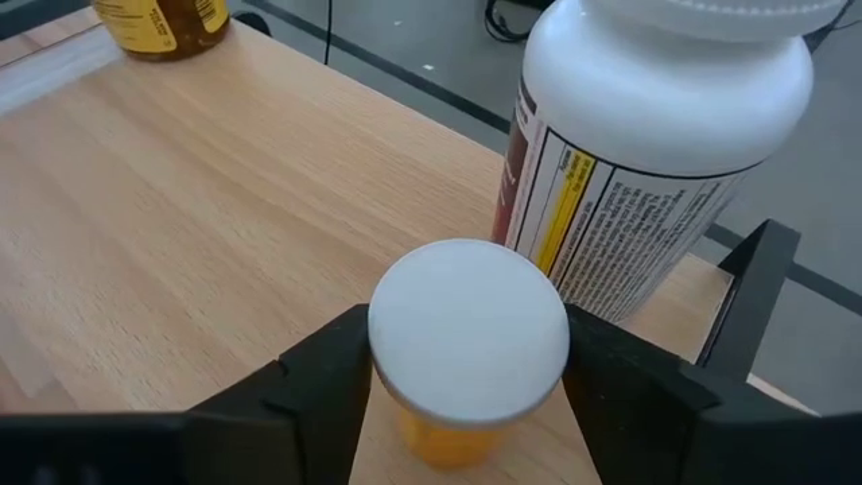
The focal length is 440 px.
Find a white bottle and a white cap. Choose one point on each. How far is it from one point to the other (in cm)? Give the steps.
White bottle: at (666, 92), depth ~ 8.8 cm
White cap: at (468, 322), depth ~ 9.4 cm
Difference across the image ~ 6.2 cm
Depth difference = 9.4 - 8.8 = 0.6 cm
Distance = sqrt(difference across the image**2 + depth difference**2) = sqrt(6.2**2 + 0.6**2) = 6.2 cm
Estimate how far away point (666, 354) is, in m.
0.08
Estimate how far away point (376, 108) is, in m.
0.24
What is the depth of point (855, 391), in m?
1.19
